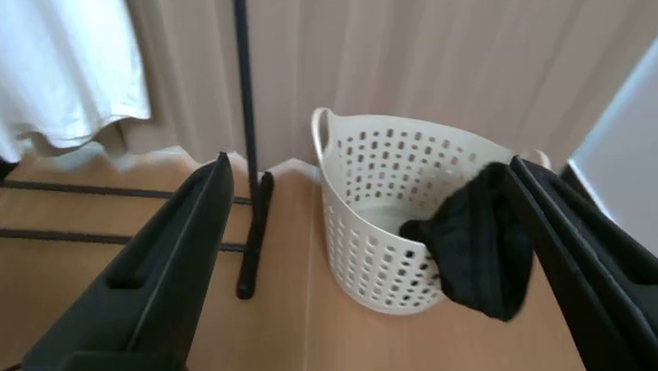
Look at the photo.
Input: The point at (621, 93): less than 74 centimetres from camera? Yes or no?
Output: No
